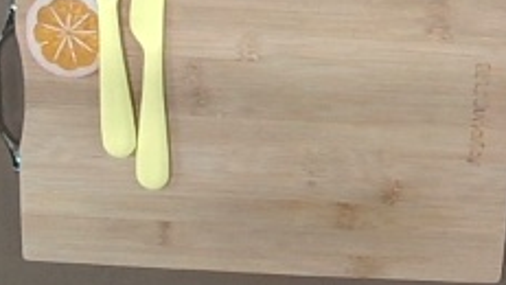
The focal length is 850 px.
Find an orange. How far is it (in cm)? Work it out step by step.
Pixel: (62, 23)
Edge pixels: (25, 32), (97, 32)
Apparent span = 97 − 25 = 72 px
True span ≈ 4.7 cm
Depth = focal length × true span / apparent span = 850 × 4.7 / 72 = 55.5 cm
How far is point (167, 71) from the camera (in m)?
0.552
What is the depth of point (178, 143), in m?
0.562
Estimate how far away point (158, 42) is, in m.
0.544
